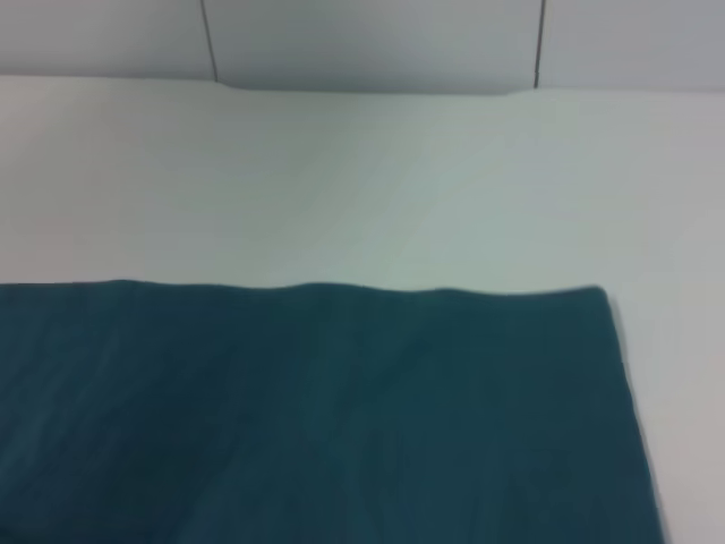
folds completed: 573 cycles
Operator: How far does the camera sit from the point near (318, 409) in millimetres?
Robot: 408 millimetres
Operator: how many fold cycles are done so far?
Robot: 573 cycles
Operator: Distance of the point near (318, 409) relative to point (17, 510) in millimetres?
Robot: 169 millimetres
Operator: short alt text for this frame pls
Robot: Dark teal cloth on a pale surface
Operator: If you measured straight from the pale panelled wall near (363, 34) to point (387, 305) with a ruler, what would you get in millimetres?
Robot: 417 millimetres
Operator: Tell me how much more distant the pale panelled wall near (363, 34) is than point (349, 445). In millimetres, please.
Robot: 393 millimetres
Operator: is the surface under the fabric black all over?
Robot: No, the surface is pale, close to white.
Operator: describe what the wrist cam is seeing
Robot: A dark teal piece of fabric lies on a pale, plain surface, filling much of the lower part of the view. Behind the surface is a light grey panelled backdrop with dark vertical seams.
